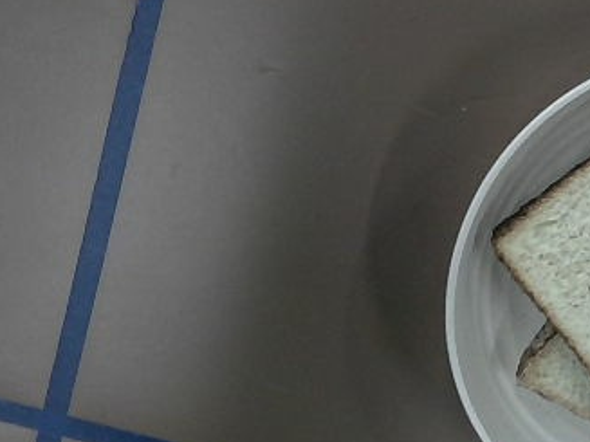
Q: Checking: how far is the spot at column 231, row 358 from my camera right now?
A. 891 mm B. 552 mm C. 1437 mm D. 342 mm
A: D. 342 mm
Q: Give the 3D distance separating the spot at column 372, row 316 and the spot at column 231, row 358.
A. 59 mm B. 129 mm
A: A. 59 mm
Q: What's the straight distance from the spot at column 295, row 215 over to the spot at column 193, row 47?
A. 73 mm B. 207 mm C. 44 mm D. 123 mm
A: A. 73 mm
Q: What's the z-distance of the spot at column 295, row 215 from the camera?
A. 327 mm B. 1287 mm C. 165 mm D. 648 mm
A: A. 327 mm
Q: In this picture, how far from the camera is the spot at column 580, row 320?
A. 302 mm B. 156 mm
A: A. 302 mm
Q: Tell me the distance from the camera to the spot at column 372, row 316.
A. 332 mm B. 161 mm
A: A. 332 mm
